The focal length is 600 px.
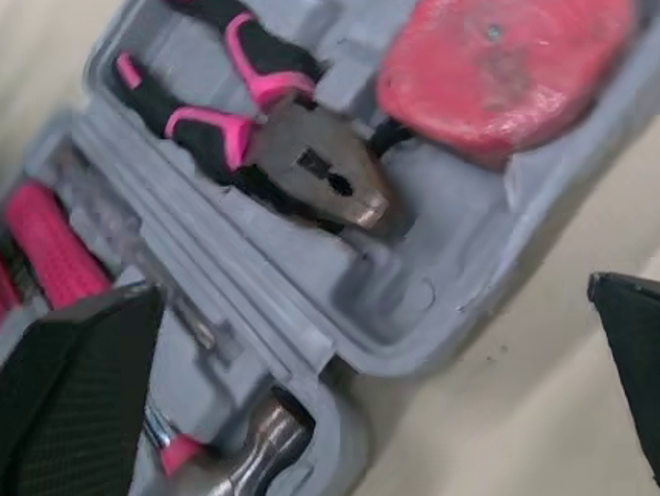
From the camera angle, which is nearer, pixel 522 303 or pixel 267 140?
pixel 522 303

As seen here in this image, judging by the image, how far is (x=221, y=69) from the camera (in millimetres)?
231

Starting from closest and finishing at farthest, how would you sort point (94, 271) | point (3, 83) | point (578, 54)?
point (578, 54)
point (94, 271)
point (3, 83)

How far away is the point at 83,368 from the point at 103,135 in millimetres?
190

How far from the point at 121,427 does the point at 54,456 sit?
0.061ft

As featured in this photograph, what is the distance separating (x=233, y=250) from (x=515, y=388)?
0.296 ft

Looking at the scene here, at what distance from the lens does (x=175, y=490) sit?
0.555 feet

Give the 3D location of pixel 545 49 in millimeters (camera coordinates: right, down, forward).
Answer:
(52, -48, 144)

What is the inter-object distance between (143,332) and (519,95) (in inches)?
4.10

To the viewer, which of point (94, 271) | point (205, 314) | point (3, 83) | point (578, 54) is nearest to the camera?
point (578, 54)

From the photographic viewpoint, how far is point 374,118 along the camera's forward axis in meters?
0.18

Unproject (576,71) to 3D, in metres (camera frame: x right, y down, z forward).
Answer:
(0.056, -0.040, 0.137)

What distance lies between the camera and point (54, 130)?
10.10 inches

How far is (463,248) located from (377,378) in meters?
0.04

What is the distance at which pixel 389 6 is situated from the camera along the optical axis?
189 mm

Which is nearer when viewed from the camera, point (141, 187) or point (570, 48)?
point (570, 48)

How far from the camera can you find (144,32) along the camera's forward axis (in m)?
0.26

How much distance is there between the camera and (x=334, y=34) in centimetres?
20.1

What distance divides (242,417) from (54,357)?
111 millimetres

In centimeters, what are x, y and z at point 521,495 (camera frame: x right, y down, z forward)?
(4.4, 5.7, 13.8)

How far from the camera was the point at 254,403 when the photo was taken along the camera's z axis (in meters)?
0.17

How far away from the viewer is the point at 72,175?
24.4 centimetres

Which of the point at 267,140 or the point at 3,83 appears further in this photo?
the point at 3,83
